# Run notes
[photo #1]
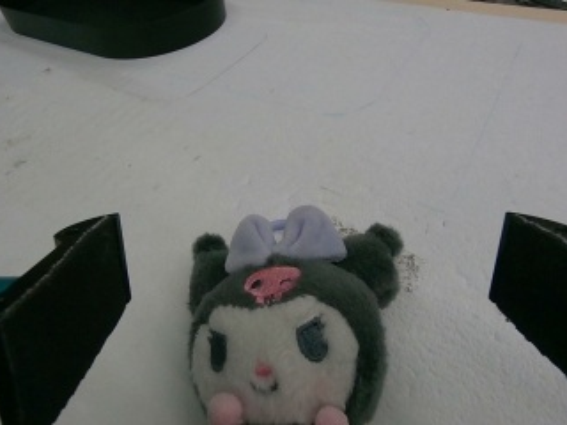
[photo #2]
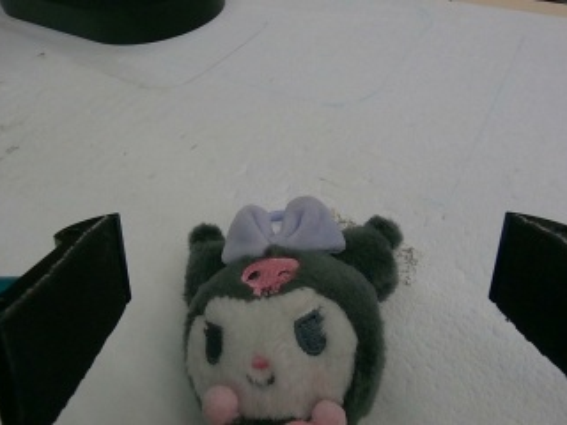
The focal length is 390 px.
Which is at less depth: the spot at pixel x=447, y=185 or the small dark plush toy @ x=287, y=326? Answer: The small dark plush toy @ x=287, y=326
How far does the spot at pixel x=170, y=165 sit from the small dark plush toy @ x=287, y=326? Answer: Around 15.7 cm
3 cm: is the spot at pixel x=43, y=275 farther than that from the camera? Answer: Yes
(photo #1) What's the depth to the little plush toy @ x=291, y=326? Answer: Around 10.6 cm
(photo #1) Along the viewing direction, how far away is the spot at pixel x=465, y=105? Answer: Around 26.1 cm
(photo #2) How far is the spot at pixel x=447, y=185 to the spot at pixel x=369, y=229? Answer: Around 7.9 cm
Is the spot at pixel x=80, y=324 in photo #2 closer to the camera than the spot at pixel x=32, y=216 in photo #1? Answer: Yes
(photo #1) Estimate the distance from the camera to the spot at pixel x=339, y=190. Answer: Around 21.7 cm
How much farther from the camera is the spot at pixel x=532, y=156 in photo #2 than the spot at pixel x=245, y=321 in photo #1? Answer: 10.8 cm
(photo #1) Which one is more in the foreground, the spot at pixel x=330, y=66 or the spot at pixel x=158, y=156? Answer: The spot at pixel x=158, y=156
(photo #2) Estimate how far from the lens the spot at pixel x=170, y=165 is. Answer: Around 23.1 cm
